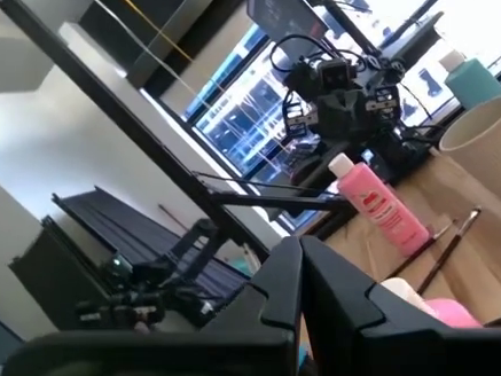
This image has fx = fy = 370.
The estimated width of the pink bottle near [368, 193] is 5 centimeters.
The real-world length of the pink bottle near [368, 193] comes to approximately 16 centimeters.
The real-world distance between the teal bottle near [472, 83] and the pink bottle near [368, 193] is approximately 19 centimeters.
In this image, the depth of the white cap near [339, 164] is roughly 49 centimeters.
